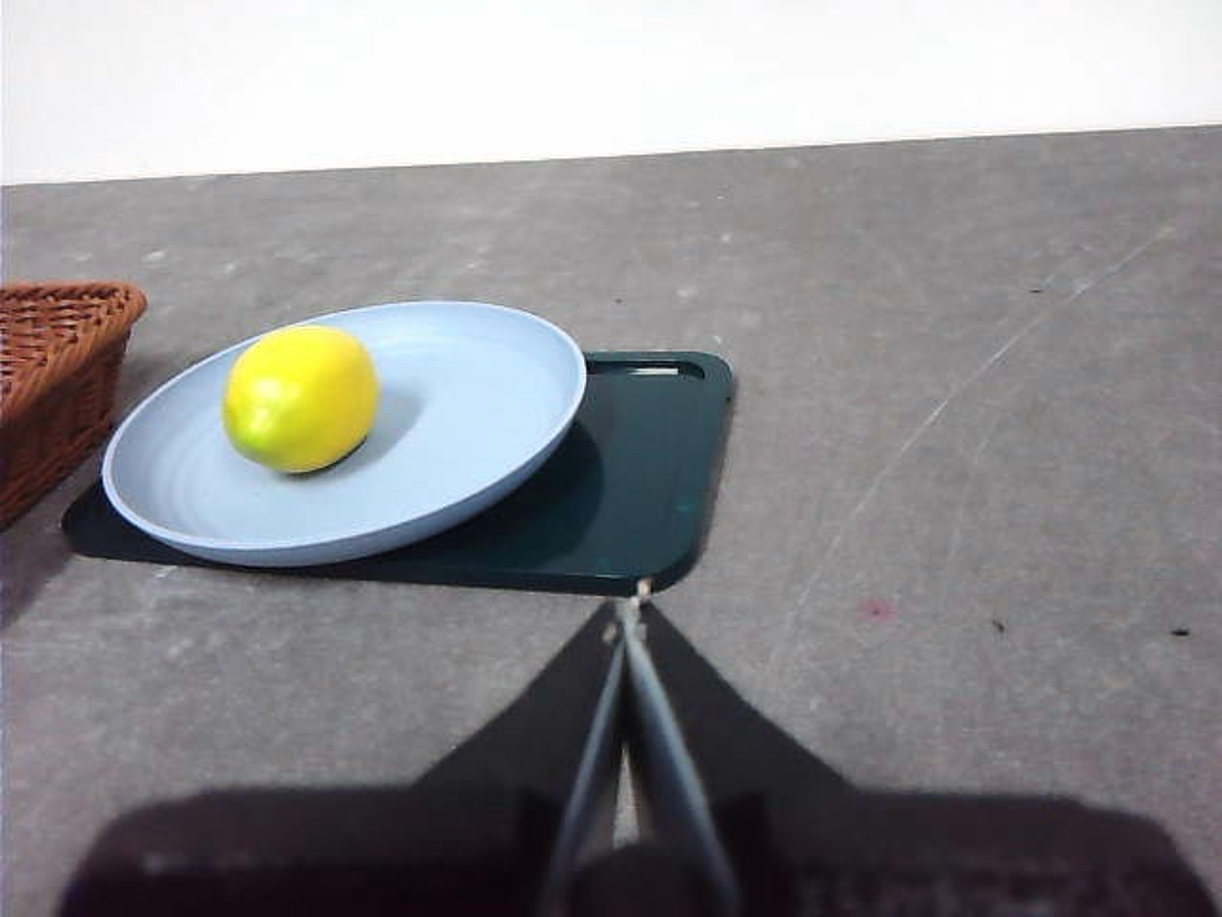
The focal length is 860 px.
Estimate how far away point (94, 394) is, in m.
0.395
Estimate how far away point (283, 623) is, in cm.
30.7
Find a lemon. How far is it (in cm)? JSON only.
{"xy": [298, 394], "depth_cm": 33.5}
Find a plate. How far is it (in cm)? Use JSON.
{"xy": [478, 411], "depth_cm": 38.9}
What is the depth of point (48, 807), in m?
0.252
